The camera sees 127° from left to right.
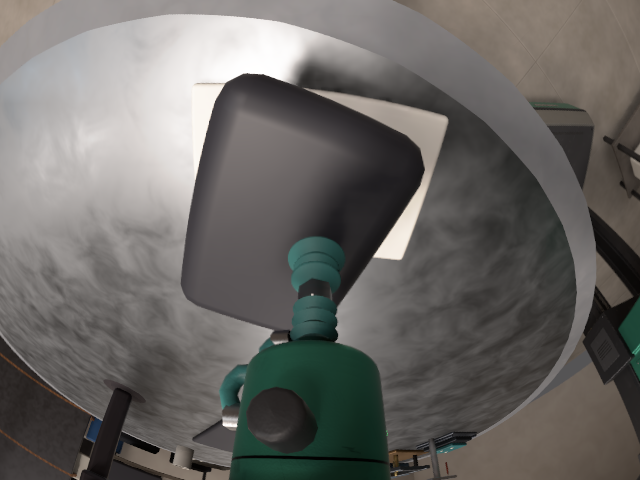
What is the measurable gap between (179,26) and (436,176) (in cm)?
21.9

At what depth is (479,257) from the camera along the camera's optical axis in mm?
256

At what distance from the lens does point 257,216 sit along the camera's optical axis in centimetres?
11.2

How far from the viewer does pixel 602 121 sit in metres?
0.92

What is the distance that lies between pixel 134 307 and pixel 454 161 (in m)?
0.39

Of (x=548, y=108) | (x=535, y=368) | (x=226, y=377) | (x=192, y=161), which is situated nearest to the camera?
(x=226, y=377)

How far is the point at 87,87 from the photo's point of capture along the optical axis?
157 mm

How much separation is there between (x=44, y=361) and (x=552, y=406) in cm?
560.9

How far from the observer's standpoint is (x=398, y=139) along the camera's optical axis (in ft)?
0.33

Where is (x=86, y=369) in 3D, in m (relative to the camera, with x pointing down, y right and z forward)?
(0.310, -0.560, 0.479)

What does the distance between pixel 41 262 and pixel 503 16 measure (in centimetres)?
154.6

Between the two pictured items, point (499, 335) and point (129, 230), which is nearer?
point (129, 230)

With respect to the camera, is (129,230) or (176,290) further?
(176,290)

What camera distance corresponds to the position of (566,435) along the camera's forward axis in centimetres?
245.2

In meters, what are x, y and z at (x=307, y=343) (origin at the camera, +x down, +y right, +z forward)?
(0.026, -0.003, 0.068)

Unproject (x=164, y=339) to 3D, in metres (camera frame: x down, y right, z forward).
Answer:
(0.141, -0.221, 0.351)

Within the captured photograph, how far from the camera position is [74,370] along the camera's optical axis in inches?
19.84

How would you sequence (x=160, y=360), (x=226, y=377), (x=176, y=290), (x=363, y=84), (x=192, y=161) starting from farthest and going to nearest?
(x=160, y=360)
(x=176, y=290)
(x=192, y=161)
(x=363, y=84)
(x=226, y=377)

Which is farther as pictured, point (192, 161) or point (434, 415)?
point (434, 415)

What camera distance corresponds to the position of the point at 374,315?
30.5 cm

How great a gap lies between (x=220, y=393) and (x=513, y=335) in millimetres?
427

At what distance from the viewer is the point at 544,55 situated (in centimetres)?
80.3

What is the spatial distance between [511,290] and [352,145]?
0.991ft
